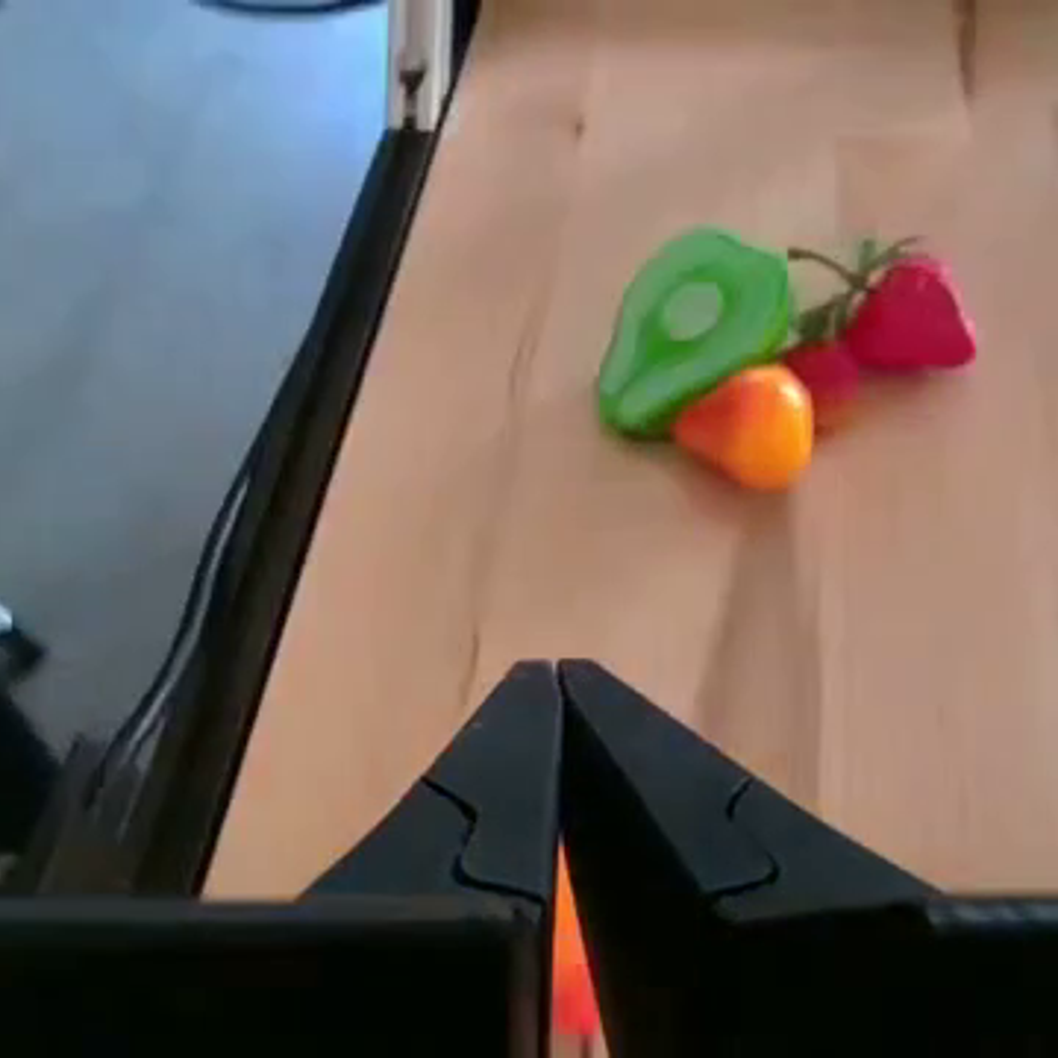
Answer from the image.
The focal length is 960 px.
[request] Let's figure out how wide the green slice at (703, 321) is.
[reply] Approx. 59 millimeters
